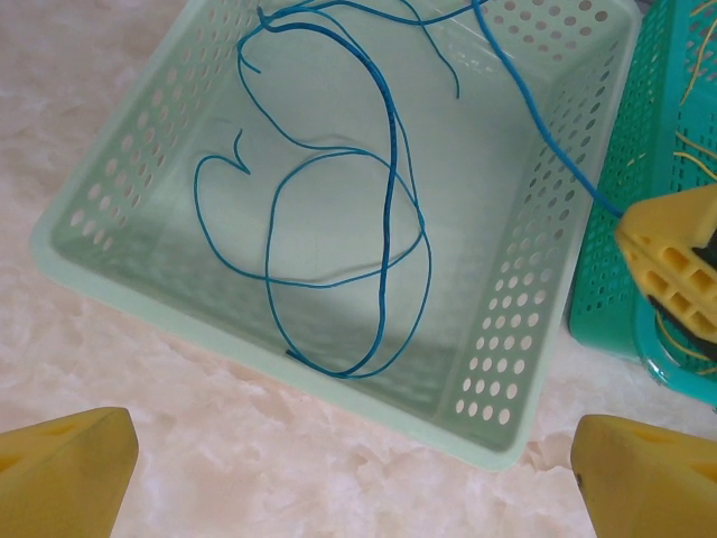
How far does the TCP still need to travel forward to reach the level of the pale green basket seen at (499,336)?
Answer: 16.6 centimeters
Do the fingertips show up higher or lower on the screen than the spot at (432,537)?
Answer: higher
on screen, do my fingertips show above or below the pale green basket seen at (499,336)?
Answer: below
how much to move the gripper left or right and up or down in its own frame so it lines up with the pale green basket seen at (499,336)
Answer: 9.2 centimeters to the right and 8.8 centimeters down
